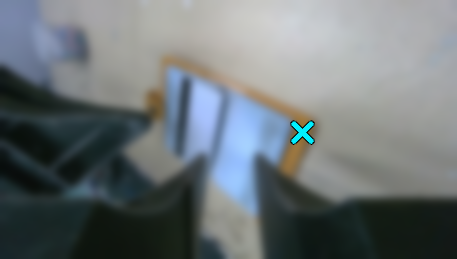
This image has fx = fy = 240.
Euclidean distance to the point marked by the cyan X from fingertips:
5 centimeters
